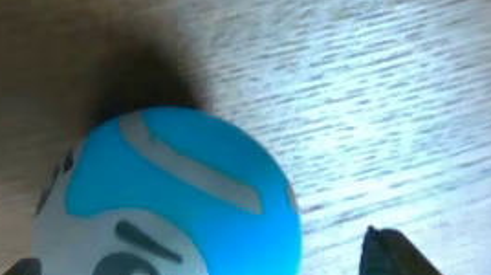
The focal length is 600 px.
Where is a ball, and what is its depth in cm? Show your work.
Location: (167, 219)
Edges: (37, 245), (301, 245)
Span in pixels = 301 − 37 = 264 px
Actual span ≈ 5.3 cm
Depth = focal length × actual span / span in pixels = 600 × 5.3 / 264 = 12.0 cm
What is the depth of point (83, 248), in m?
0.113
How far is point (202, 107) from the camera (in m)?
0.157
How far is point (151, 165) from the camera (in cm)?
11.6
